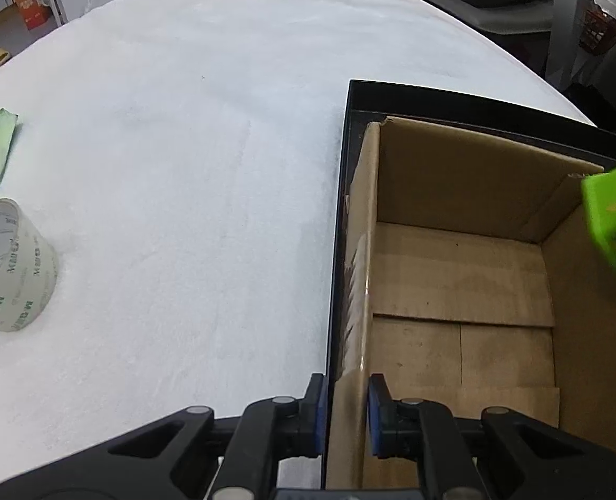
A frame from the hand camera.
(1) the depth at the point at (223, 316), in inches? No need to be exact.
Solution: 9
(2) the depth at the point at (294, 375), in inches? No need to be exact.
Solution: 9
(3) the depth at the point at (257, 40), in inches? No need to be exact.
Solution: 15
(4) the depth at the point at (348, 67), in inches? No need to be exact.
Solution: 14
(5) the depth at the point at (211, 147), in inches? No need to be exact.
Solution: 12
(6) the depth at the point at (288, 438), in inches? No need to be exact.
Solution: 4
